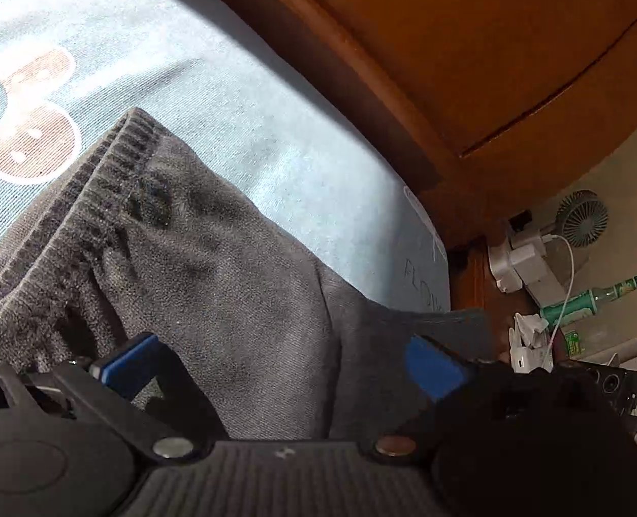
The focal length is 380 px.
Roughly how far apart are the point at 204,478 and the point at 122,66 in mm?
218

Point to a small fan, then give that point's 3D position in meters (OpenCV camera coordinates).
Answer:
(581, 212), at (0.434, -0.071, 0.511)

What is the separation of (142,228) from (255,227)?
0.067 meters

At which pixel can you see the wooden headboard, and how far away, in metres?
(467, 22), 0.292 metres

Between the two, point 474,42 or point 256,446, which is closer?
point 256,446

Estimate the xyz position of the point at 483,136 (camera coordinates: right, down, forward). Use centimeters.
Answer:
(17.7, -12.7, 36.0)

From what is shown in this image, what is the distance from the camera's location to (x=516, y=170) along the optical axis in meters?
0.373

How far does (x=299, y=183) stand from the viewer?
258 millimetres

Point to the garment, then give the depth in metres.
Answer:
(213, 270), 0.169 metres

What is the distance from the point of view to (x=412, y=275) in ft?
1.107

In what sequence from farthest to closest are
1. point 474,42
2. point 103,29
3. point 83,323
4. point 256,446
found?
point 474,42 → point 103,29 → point 83,323 → point 256,446

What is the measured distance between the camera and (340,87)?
13.62 inches

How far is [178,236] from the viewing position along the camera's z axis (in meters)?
0.159

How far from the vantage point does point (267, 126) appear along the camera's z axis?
0.256 metres

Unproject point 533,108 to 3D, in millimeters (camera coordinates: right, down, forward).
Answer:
(230, -155, 332)

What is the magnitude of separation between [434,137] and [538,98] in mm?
126

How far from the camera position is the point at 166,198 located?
0.161 meters

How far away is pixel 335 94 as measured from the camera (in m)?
0.351

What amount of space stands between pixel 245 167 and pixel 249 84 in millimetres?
85

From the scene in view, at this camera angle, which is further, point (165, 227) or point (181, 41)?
point (181, 41)
